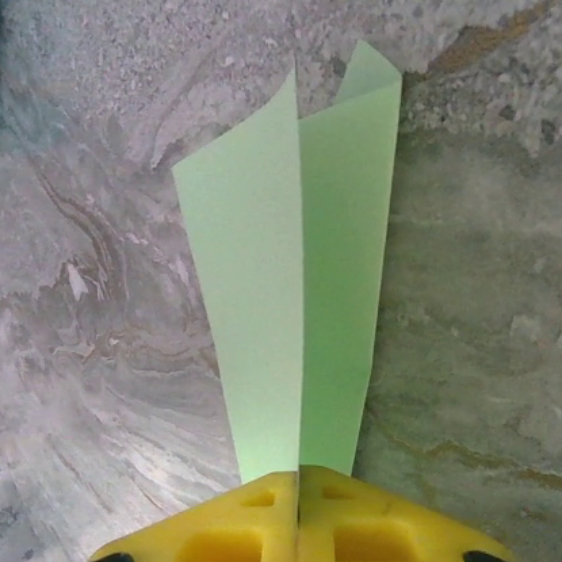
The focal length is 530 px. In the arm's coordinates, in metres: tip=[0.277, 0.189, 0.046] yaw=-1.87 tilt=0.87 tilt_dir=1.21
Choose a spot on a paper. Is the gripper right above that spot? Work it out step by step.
Paper: at (286, 197)
Going straight down, the gripper lands at: (411, 424)
Gap right in the image ≈ -0.034 m
Gap up in the image ≈ 0.044 m
Image right, in the arm's axes = (cos(yaw), sin(yaw)) = (cos(-1.87), sin(-1.87)) = (-0.295, -0.956)
Image up, in the arm's axes = (-sin(yaw), cos(yaw)) = (0.956, -0.295)
Move = gap right * image right + gap up * image up = -0.034 * (-0.295, -0.956) + 0.044 * (0.956, -0.295) = (0.052, 0.020) m
Goal = tip + move = (0.277, 0.189) + (0.052, 0.020) = (0.329, 0.209) m
Length of the move = sqrt(0.052^2 + 0.020^2) = 0.056 m
Lined up (within 0.02 m)? 0.056 >= 0.02, so no
